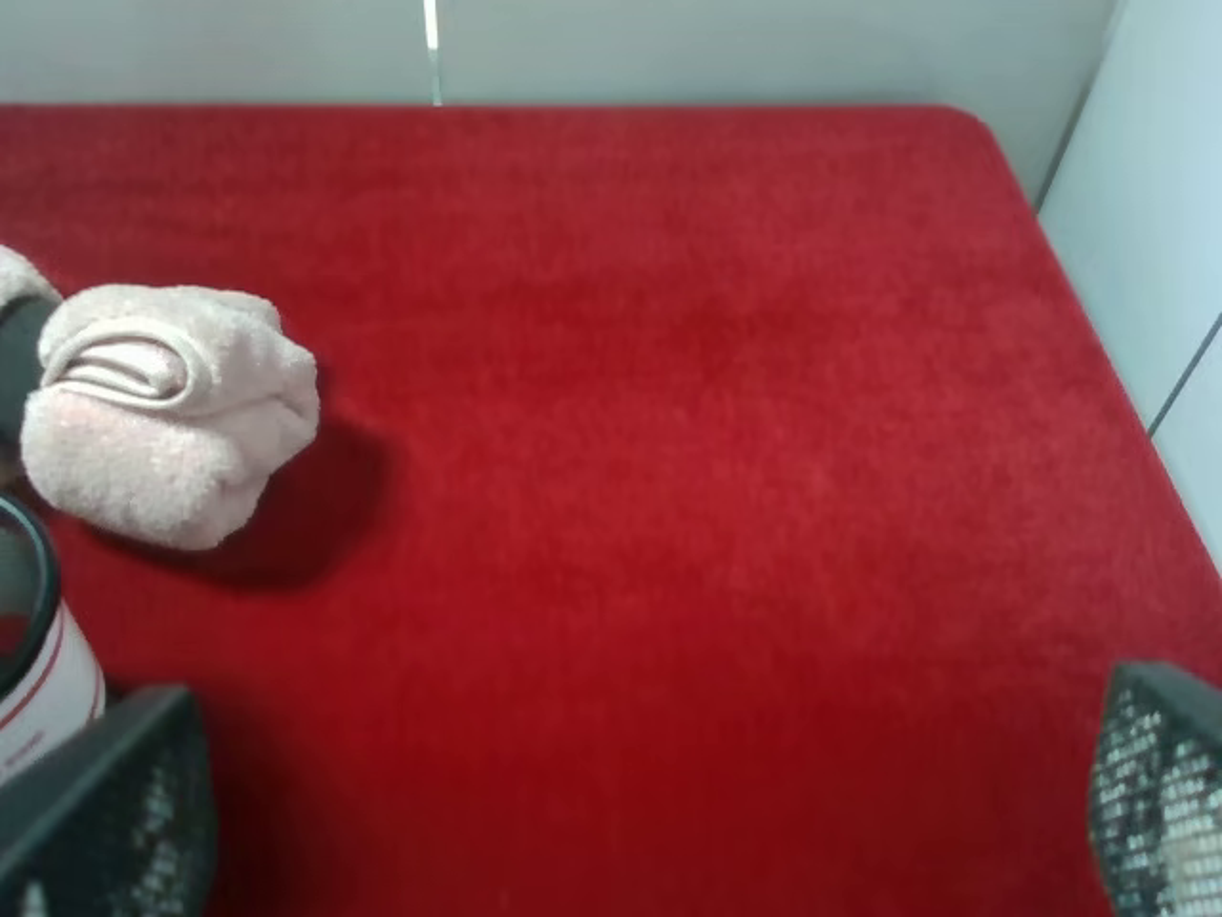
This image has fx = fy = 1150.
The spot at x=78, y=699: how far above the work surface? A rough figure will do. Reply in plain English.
Its height is 5 cm.
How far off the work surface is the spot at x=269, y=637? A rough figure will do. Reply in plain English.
It's 0 cm up.
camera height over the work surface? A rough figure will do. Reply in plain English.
The camera is at 37 cm.
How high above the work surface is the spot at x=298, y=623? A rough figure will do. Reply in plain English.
Its height is 0 cm.
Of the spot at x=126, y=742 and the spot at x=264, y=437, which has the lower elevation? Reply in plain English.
It's the spot at x=264, y=437.
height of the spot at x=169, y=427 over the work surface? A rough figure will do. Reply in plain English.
It's 6 cm up.
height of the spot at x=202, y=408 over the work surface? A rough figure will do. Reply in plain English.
Its height is 7 cm.
